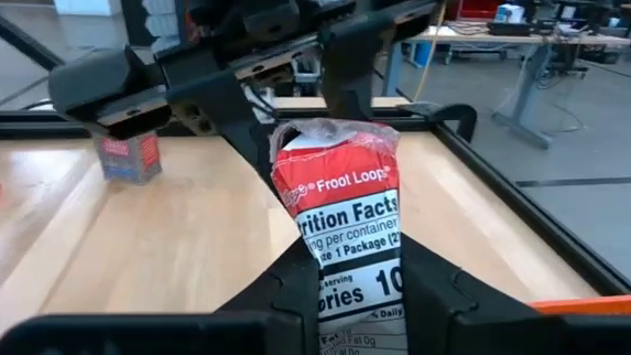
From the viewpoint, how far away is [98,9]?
4.574 metres

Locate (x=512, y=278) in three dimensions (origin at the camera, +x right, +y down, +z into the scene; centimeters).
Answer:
(19.1, 9.8, 34.2)

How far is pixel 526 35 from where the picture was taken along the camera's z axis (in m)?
2.250

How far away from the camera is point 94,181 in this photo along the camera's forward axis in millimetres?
452

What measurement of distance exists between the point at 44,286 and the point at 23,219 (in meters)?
0.120

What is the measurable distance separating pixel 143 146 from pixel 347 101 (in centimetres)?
34.4

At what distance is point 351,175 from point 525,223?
41.2cm

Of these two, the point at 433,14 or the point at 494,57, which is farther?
the point at 494,57

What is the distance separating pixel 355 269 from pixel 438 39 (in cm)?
230.0

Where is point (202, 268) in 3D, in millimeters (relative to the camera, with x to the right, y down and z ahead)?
(-108, 86, 336)

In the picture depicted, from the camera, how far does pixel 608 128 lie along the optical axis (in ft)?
9.901

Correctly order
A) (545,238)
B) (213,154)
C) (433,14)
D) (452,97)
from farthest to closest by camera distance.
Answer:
(452,97), (213,154), (545,238), (433,14)

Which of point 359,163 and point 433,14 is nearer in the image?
point 359,163

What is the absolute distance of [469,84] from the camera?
3957 millimetres

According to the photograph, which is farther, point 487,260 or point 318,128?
point 487,260

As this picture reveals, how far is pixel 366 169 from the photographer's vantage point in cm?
9.0

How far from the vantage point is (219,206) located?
1.377 feet

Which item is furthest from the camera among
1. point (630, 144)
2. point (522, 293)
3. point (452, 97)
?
point (452, 97)

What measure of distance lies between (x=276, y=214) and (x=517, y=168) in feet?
7.809

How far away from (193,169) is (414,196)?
0.301m

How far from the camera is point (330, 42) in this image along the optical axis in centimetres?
16.1

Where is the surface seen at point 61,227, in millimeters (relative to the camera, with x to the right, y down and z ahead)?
(-270, 53, 373)

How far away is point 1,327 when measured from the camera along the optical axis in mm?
271
